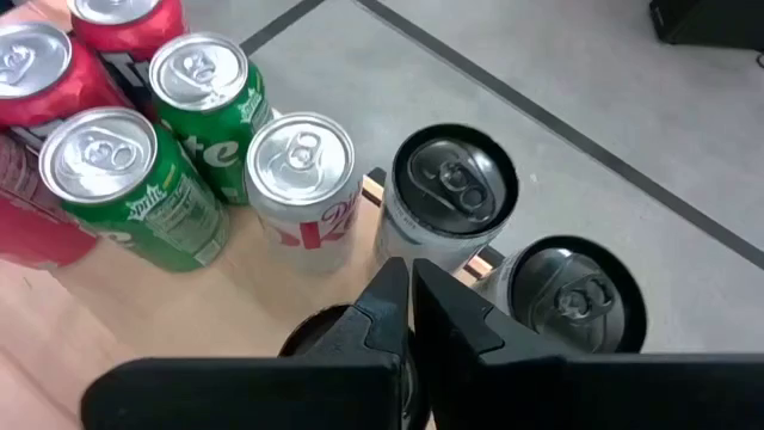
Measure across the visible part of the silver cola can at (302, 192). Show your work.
Actual span ≈ 5.6 cm
Opposite edges: (248, 192), (359, 192)
Span in the image = 359 − 248 = 111 px
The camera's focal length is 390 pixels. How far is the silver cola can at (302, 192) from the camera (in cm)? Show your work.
Distance = focal length × actual span ÷ span in the image = 390 × 5.6 ÷ 111 = 19.7 cm
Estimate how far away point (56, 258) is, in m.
0.27
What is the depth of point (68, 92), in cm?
21.1
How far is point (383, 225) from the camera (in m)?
0.19
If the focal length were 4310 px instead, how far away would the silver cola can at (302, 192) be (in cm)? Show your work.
Distance = focal length × actual span ÷ span in the image = 4310 × 5.6 ÷ 111 = 217.4 cm
